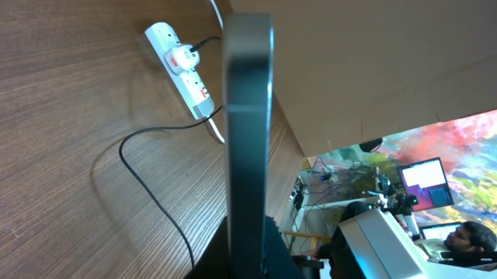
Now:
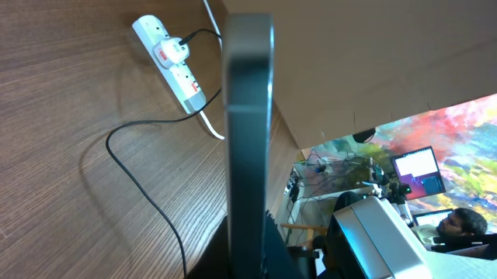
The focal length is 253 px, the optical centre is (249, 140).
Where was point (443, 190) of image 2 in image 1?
[451, 202]
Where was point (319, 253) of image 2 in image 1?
[324, 264]
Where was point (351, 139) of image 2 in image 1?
[357, 148]
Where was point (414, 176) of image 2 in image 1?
[421, 187]
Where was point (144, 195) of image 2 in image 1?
[152, 198]
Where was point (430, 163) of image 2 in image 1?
[438, 175]
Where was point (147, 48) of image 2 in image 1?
[158, 54]
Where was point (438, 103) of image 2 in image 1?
[447, 115]
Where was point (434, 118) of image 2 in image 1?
[443, 128]
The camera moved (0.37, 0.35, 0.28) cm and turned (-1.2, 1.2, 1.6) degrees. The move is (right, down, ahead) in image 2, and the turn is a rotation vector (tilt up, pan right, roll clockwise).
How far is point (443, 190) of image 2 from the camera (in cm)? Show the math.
In image 1: (451, 202)
Lens distortion: small
With the camera's turn undone = (451, 202) rotated by (1.2, -1.2, -1.6) degrees = (443, 190)
Parallax in x = 443 − 443 = 0 px, too small to triangulate
Depth ≈ 223.0 cm
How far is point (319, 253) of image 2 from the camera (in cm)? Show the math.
In image 1: (324, 264)
Lens distortion: small
With the camera's turn undone = (324, 264) rotated by (1.2, -1.2, -1.6) degrees = (321, 255)
Parallax in x = 321 − 319 = 2 px, too small to triangulate
Depth ≈ 46.0 cm
